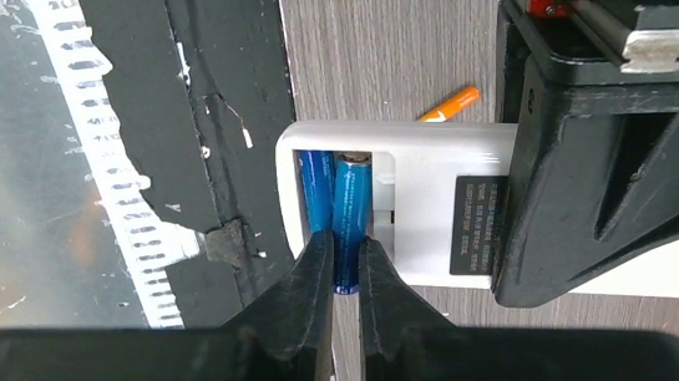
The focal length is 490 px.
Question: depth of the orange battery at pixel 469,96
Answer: 0.313 meters

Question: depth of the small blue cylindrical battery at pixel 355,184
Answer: 0.133 meters

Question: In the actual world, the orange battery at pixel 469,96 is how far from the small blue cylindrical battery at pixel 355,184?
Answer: 0.201 meters

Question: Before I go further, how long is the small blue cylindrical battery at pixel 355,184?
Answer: 0.040 meters

